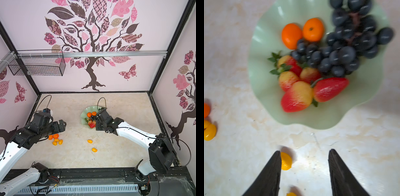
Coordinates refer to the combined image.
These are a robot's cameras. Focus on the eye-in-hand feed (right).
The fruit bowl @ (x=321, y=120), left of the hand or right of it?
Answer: From what I can see, right.
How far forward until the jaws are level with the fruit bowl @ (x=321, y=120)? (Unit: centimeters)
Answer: That'd be 6cm.
